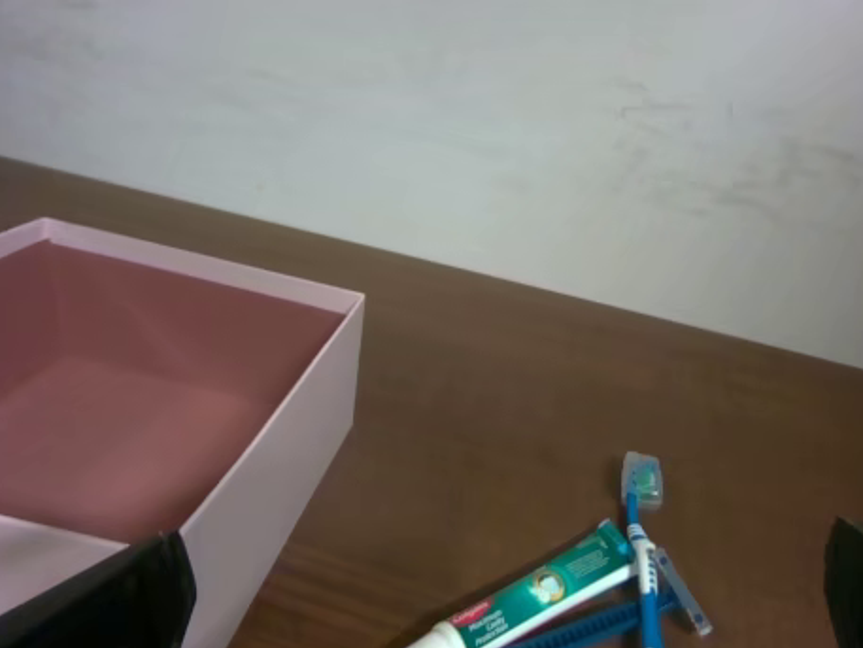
How far should the end effector advance along its axis to be level with the toothpaste tube at 590,567 (m)? 0.160 m
Gripper needs to face the toothpaste tube at 590,567. What's the shift across and up/down (m)? right by 0.051 m, down by 0.161 m
